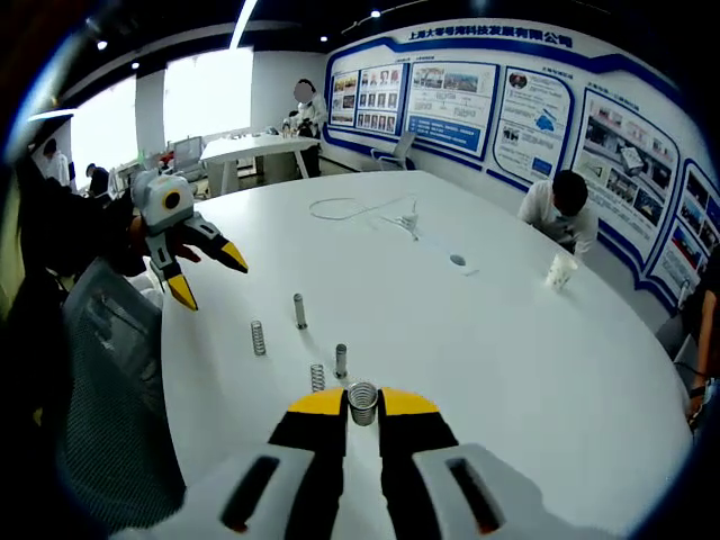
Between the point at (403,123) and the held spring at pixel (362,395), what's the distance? about 3.230 m
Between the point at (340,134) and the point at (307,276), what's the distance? about 4.346 m
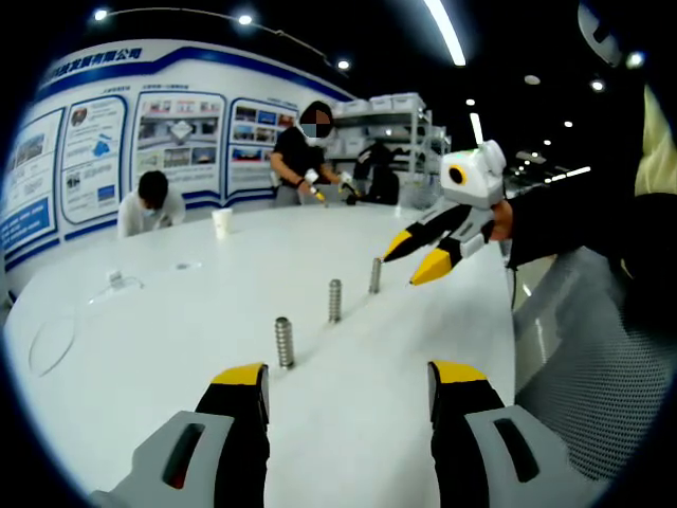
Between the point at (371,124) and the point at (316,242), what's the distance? about 2.837 m
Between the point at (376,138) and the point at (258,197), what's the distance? about 2.272 m
